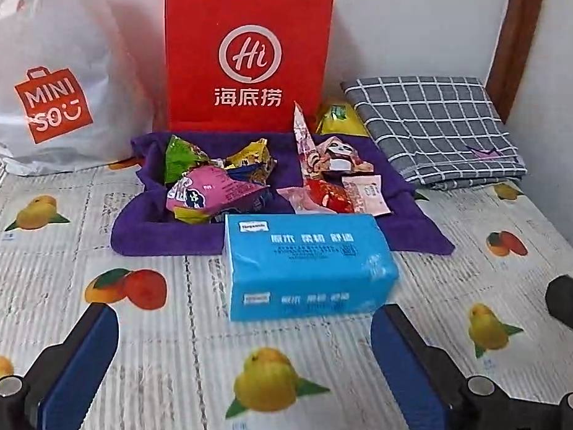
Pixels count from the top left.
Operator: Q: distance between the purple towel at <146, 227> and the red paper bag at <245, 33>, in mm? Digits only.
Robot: 281
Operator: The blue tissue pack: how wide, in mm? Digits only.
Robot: 96
